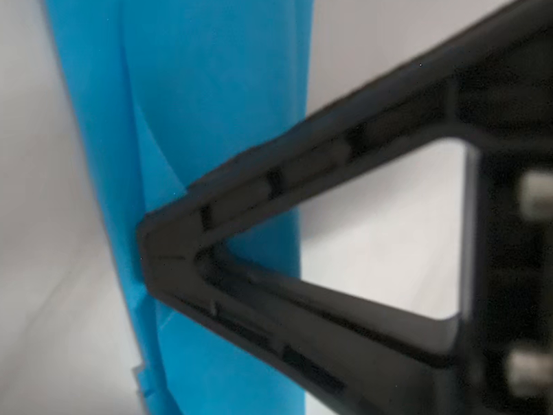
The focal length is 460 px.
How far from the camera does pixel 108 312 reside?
9.1 cm

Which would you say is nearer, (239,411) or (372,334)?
(372,334)

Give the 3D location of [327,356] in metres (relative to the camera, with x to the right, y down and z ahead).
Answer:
(0.008, 0.023, 0.075)

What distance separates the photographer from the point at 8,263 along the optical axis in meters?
0.08

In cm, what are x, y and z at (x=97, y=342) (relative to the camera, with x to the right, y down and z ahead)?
(-3.7, 2.6, 9.0)

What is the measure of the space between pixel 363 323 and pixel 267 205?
29mm

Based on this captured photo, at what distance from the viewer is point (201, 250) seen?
8.5 cm

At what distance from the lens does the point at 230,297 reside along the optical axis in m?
0.08

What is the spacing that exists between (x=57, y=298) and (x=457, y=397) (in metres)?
0.07

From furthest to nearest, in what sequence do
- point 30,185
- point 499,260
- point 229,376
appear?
point 229,376
point 30,185
point 499,260

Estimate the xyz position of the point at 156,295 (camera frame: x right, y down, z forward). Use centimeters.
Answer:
(-2.4, 1.7, 9.0)

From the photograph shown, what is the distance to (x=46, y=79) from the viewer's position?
3.31 inches

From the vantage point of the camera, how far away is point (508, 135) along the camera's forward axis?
5.4 cm

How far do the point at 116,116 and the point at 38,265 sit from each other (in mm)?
31

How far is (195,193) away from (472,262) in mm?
45

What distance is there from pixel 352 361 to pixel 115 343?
0.05 metres

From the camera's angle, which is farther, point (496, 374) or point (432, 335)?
point (432, 335)

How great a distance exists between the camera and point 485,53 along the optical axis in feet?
0.18

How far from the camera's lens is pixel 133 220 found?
94 millimetres

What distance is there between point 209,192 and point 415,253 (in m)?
0.09

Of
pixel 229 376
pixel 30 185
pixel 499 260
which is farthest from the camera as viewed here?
pixel 229 376

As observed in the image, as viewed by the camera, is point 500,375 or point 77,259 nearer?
point 500,375

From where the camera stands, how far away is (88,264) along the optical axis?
0.09 m
